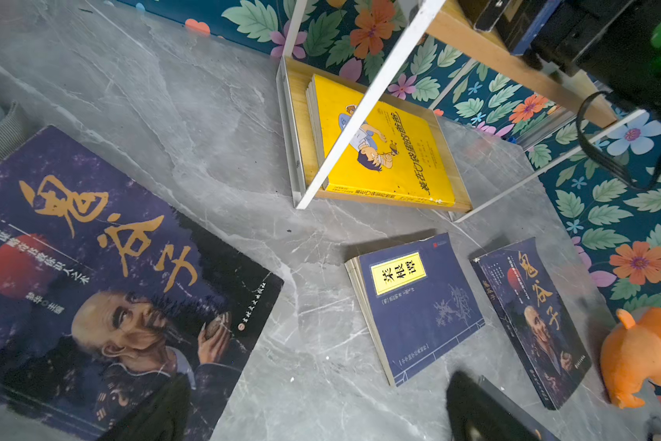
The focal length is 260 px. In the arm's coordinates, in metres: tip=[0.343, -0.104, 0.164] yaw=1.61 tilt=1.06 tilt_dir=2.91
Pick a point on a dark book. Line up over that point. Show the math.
Dark book: pixel (94, 285)
Where the gripper would land: (238, 399)
Gap right in the image ~ -0.113 m
Gap up in the image ~ 0.065 m
Image right, in the arm's axes = (cos(yaw), sin(yaw)) = (cos(1.61), sin(1.61)) = (-0.039, 0.999)
Image up, in the arm's axes = (-sin(yaw), cos(yaw)) = (-0.999, -0.039)
Move = gap right * image right + gap up * image up = -0.113 * (-0.039, 0.999) + 0.065 * (-0.999, -0.039) = (-0.061, -0.115) m
Goal = tip + move = (0.343, -0.104) + (-0.061, -0.115) = (0.282, -0.219) m
Distance to move = sqrt((-0.061)**2 + (-0.115)**2) = 0.130 m
Already lined up (within 0.02 m)? 0.130 >= 0.02, so no
